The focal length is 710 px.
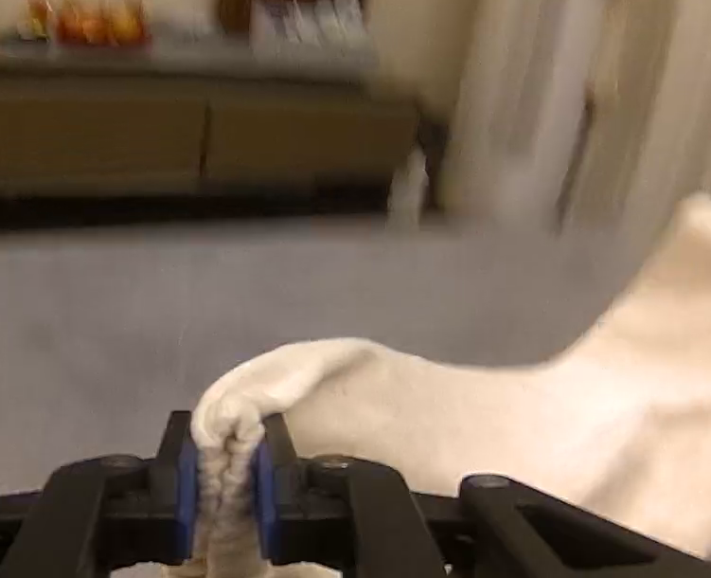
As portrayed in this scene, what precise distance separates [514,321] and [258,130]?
1.080 meters

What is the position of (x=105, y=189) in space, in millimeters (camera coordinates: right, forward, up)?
(-541, 1469, 219)

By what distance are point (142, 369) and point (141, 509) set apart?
37.8 cm

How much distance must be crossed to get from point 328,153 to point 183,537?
5.414 ft

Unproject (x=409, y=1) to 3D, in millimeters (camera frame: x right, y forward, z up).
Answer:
(189, 2044, 869)

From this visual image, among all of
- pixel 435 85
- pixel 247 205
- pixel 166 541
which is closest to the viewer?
pixel 166 541

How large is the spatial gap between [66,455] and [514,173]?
181.9 centimetres

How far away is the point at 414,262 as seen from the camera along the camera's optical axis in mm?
709

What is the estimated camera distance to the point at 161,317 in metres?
0.516

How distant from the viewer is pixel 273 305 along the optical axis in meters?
0.574

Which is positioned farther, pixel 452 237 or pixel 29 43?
pixel 29 43

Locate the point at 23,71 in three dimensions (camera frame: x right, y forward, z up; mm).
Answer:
(-655, 1262, 441)

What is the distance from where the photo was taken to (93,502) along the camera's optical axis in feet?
0.294

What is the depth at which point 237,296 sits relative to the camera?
57.4cm

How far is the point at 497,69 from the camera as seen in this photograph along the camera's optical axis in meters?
1.936

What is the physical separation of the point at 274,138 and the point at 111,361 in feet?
4.005

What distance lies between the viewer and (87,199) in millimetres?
1490

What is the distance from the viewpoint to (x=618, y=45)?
1.882 m

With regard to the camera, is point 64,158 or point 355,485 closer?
point 355,485

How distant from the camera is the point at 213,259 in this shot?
0.619 metres

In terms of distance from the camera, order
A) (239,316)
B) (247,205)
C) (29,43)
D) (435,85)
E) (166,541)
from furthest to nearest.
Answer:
(435,85)
(247,205)
(29,43)
(239,316)
(166,541)

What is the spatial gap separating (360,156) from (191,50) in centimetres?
49.2

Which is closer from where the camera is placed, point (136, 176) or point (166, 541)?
point (166, 541)
